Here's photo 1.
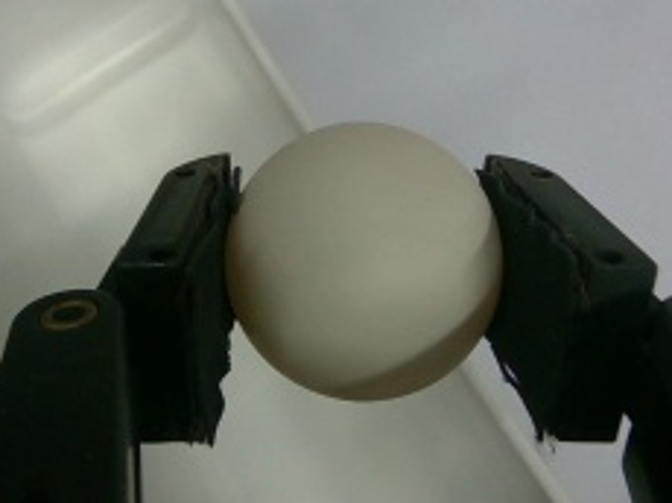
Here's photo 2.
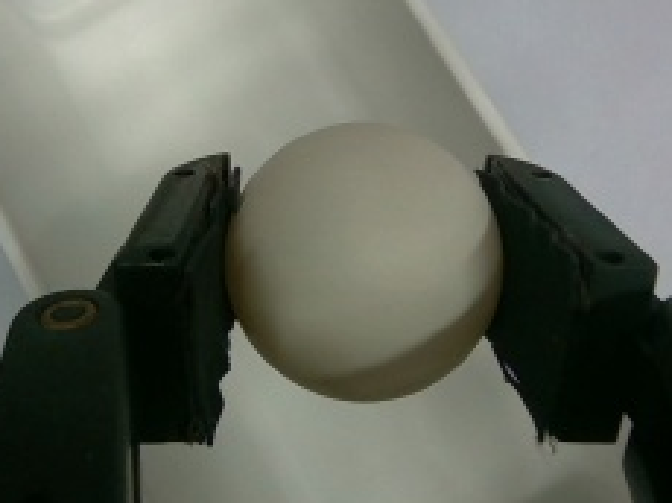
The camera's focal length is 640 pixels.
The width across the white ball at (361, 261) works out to 0.04 metres.
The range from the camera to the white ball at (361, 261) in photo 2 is 0.09 metres.
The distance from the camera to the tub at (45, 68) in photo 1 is 0.25 metres.
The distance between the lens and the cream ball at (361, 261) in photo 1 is 0.09 metres.
